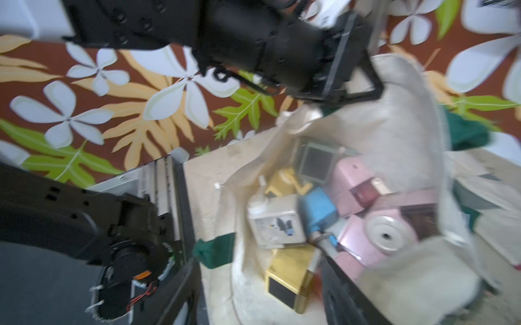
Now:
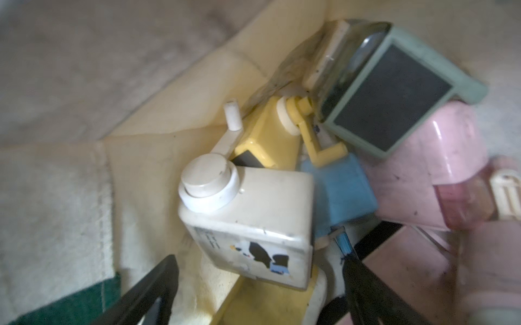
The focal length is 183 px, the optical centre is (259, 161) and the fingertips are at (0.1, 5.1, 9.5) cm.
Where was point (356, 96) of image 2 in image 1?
[305, 162]
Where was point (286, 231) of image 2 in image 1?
[288, 210]
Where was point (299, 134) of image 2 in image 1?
[291, 182]
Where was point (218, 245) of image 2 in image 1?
[264, 227]
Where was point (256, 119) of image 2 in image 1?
[272, 179]
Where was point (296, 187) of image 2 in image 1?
[290, 199]
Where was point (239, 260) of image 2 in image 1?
[274, 234]
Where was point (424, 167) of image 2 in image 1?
[345, 183]
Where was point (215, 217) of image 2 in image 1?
[261, 213]
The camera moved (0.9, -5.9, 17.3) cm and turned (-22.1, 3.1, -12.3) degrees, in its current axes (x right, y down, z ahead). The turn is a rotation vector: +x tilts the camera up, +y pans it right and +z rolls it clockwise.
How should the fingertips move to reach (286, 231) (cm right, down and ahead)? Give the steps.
Match in image 1: (288, 210)
Lens distortion: small
Without the rotation = (288, 210) rotated by (22.1, -3.1, 12.3) degrees = (274, 142)
Parallax in y = 142 - 231 = -89 px
Pixels from centre = 142 - 161 = -19 px
Depth = (focal length * move down - pixels from centre * move ahead) / parallax = (183 * (-5.9) - (-19) * 17.3) / (-89) = (-1079.7 - (-328.7)) / (-89) = -751 / (-89) = 8.4 cm
Right of the camera ~ 1.3 cm
Down from the camera ~ 3.0 cm
From the fingertips = (right, down, depth) - fingertips = (1.3, 3.0, 8.4) - (0.1, 5.1, 9.5) = (1.2, -2.1, -1.1) cm
Between the fingers? no
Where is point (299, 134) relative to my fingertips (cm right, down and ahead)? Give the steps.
Match in image 1: (291, 182)
Lens distortion: small, but non-square pixels can throw off triangulation
Estimated depth ~ 15.0 cm
Right of the camera = (x - centre x) * depth / focal length = (299 - 259) * 15.0 / 183 = 3.3 cm
Down from the camera = (y - centre y) * depth / focal length = (134 - 161) * 15.0 / 183 = -2.2 cm
From the fingertips = (right, down, depth) - fingertips = (3.3, -2.2, 15.0) - (0.1, 5.1, 9.5) = (3.2, -7.3, 5.5) cm
Between the fingers? no
